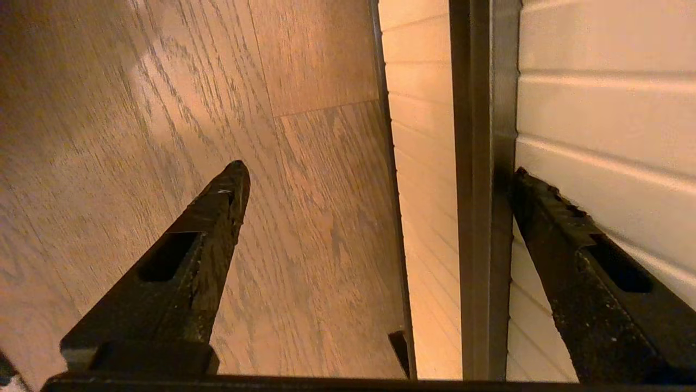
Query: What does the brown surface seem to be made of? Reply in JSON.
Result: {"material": "wood"}
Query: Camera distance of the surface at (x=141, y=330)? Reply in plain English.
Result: Measured from the camera, the surface at (x=141, y=330) is 6.0 centimetres away.
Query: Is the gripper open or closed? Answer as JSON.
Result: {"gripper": "open"}
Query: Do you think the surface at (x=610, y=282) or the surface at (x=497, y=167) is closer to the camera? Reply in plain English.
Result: Between the surface at (x=497, y=167) and the surface at (x=610, y=282), the nearer to the camera turns out to be the surface at (x=610, y=282).
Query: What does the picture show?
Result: Two black gripper fingers reach over a brown wood-grain surface and a pale, ridged panel with a dark strip running along it.
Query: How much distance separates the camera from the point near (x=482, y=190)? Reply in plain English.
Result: By my estimate, the point near (x=482, y=190) is 12.3 centimetres from the camera.
